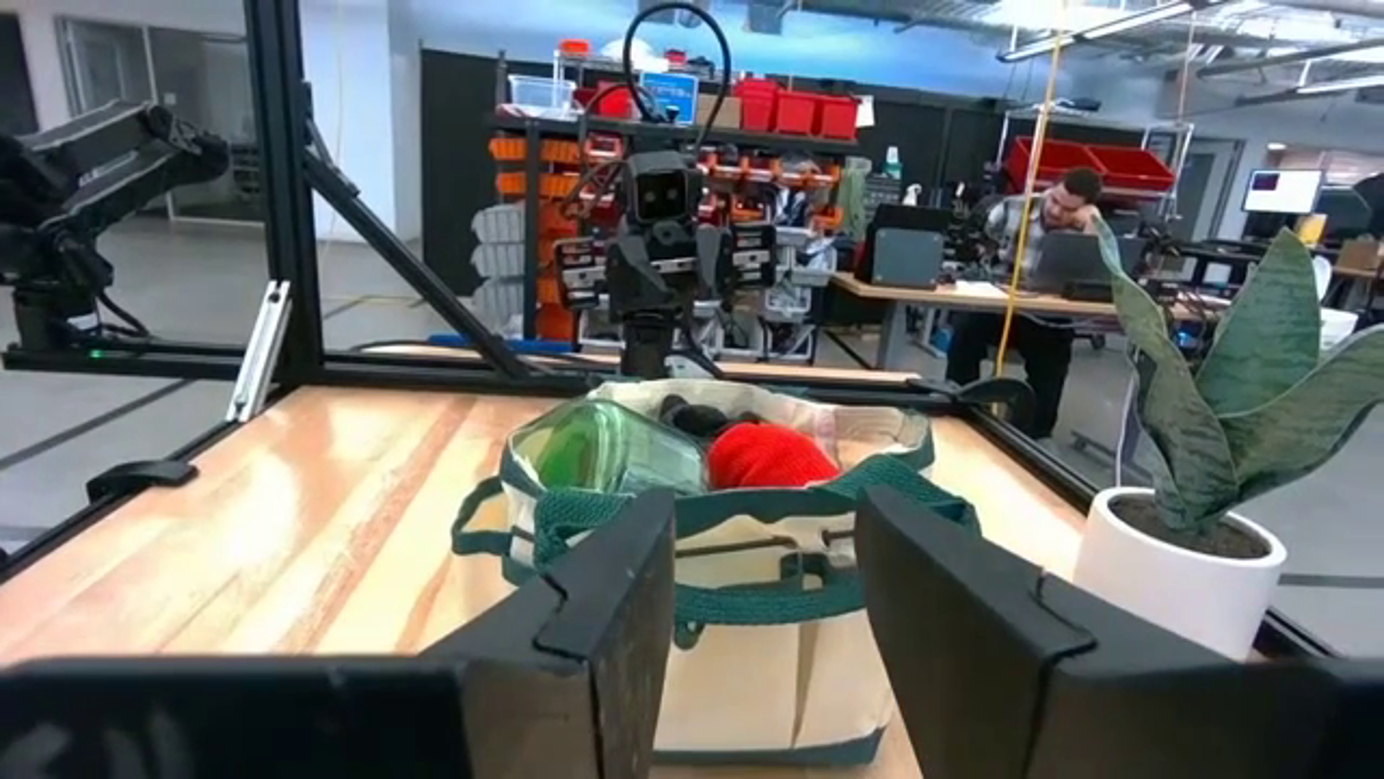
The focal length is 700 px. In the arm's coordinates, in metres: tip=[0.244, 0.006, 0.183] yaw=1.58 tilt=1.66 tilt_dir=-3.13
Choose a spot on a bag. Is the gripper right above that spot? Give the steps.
Bag: at (714, 568)
Going straight down, the gripper lands: below the picture
Gap right in the picture ~ 0.002 m
Gap up in the picture ~ 0.130 m
Picture right, in the arm's axes = (cos(yaw), sin(yaw)) = (cos(1.58), sin(1.58)) = (-0.009, 1.000)
Picture up, in the arm's axes = (-sin(yaw), cos(yaw)) = (-1.000, -0.009)
Move = gap right * picture right + gap up * picture up = 0.002 * (-0.009, 1.000) + 0.130 * (-1.000, -0.009) = (-0.130, 0.001) m
Target = tip + move = (0.244, 0.006) + (-0.130, 0.001) = (0.114, 0.007) m
Distance to move = sqrt((-0.130)**2 + 0.001**2) = 0.130 m
Lined up (within 0.02 m)? 0.130 >= 0.02, so no
